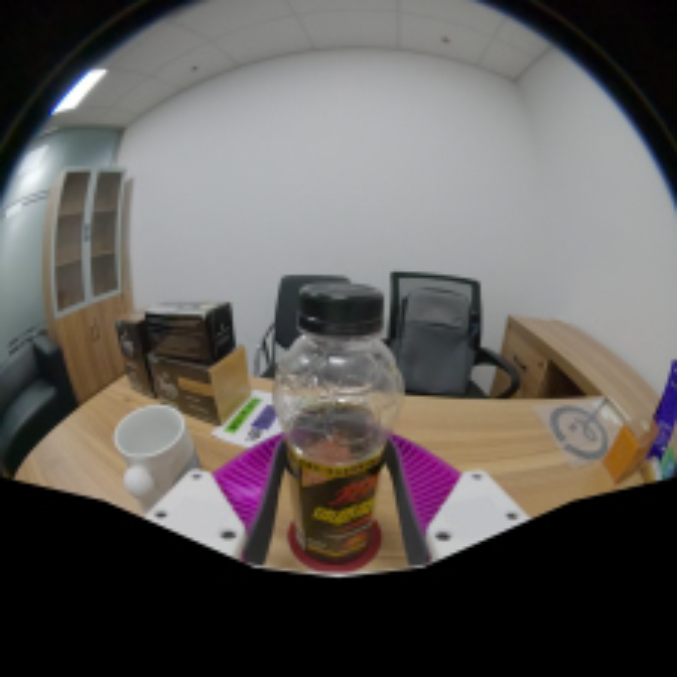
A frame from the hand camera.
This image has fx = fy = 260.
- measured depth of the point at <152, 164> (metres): 1.40
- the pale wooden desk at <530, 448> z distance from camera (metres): 0.29
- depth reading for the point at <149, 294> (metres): 1.78
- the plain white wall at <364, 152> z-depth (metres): 1.24
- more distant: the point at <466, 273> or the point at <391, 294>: point at <466, 273>
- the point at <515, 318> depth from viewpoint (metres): 1.02
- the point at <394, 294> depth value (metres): 1.14
